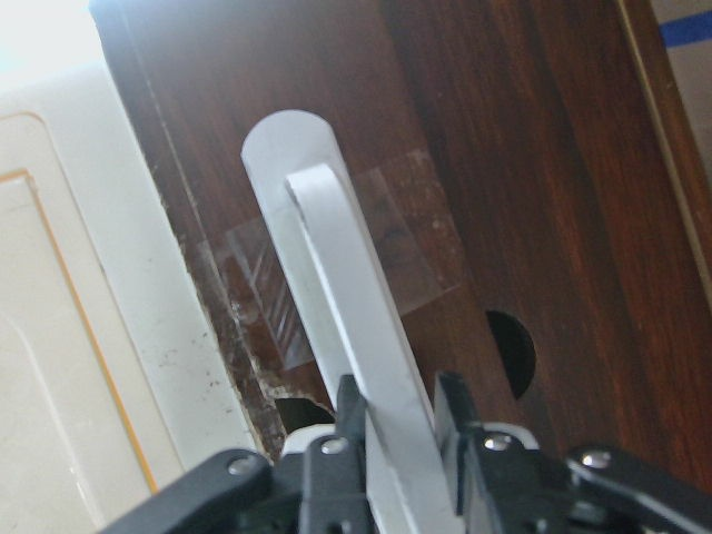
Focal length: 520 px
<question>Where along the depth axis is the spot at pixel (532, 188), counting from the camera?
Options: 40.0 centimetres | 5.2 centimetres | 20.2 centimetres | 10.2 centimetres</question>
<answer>20.2 centimetres</answer>
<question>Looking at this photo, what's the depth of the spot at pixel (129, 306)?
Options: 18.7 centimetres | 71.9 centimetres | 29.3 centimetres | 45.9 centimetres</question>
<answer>18.7 centimetres</answer>
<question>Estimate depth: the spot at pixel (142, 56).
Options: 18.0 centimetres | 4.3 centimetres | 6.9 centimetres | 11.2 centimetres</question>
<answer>18.0 centimetres</answer>
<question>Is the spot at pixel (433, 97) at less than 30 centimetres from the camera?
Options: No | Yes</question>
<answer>Yes</answer>
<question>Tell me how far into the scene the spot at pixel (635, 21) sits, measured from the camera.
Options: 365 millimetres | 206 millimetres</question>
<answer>206 millimetres</answer>
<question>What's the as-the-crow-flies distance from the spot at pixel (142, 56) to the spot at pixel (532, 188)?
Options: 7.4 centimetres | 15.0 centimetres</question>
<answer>15.0 centimetres</answer>
